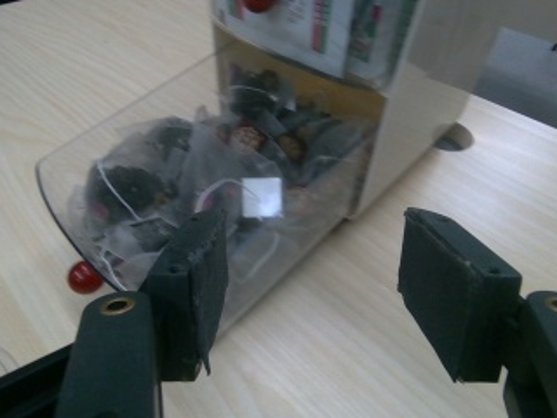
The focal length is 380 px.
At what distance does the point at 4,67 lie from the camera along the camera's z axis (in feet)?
1.253

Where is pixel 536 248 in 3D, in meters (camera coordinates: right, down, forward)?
(0.172, 0.026, 0.249)

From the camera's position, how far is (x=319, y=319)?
0.689ft

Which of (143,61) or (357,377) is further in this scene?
(143,61)

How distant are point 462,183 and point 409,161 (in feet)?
0.195

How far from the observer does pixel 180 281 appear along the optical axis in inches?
2.79

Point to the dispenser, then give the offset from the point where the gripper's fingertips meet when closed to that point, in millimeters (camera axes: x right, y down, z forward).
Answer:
(260, 166), offset (-19, -30, 98)

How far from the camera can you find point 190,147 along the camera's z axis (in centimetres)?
21.7

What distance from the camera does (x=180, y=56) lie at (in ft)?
1.333

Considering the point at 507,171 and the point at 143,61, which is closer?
the point at 507,171

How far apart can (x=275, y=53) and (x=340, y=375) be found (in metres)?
0.166

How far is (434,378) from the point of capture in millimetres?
191

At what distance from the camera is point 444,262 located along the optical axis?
0.082 metres

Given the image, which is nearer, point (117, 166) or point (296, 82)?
point (117, 166)

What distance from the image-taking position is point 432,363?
7.72 inches

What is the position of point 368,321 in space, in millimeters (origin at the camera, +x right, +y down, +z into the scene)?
(50, 62, 210)

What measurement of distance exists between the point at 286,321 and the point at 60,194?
0.451 feet

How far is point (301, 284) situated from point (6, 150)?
10.14 inches
